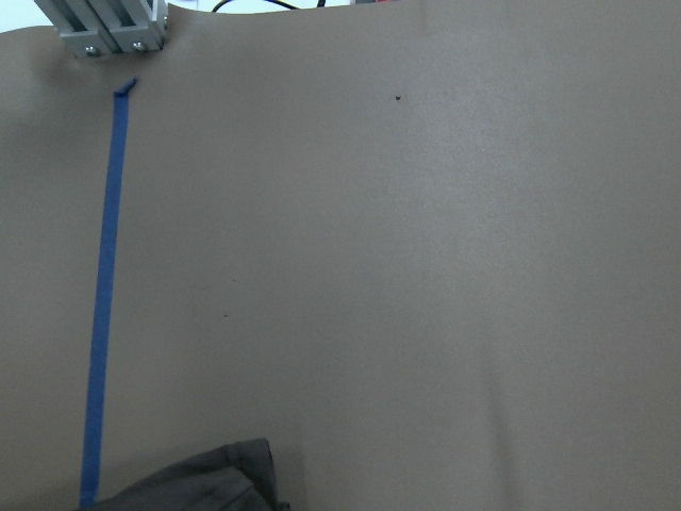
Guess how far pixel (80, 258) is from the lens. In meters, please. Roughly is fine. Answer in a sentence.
Pixel (80, 258) has a depth from the camera of 0.31 m.
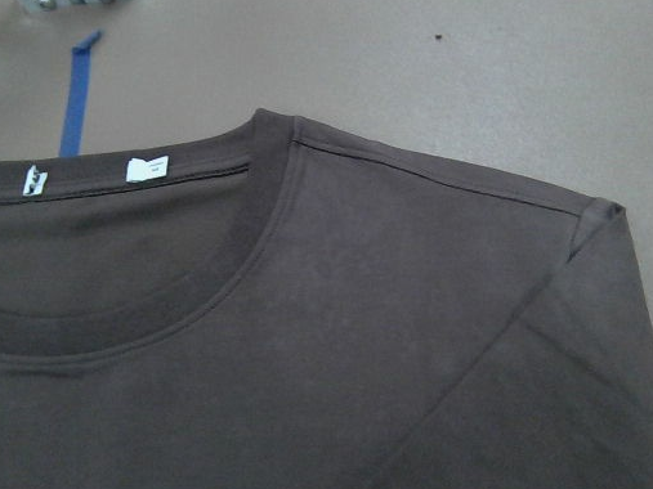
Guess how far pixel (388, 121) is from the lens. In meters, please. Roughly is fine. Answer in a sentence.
Pixel (388, 121) has a depth from the camera of 0.28 m.
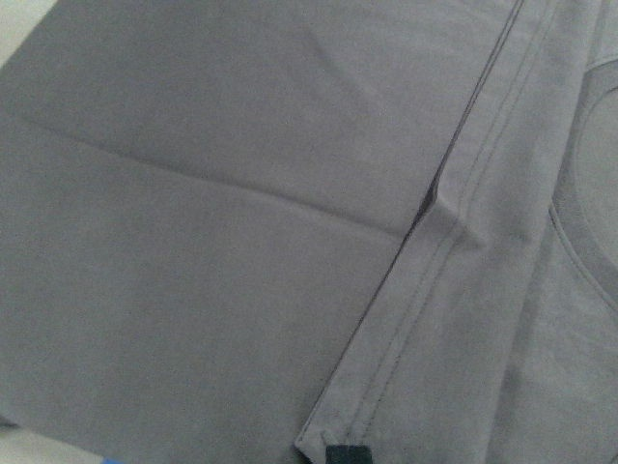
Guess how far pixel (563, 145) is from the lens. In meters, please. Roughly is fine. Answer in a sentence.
Pixel (563, 145) has a depth from the camera of 0.25 m.
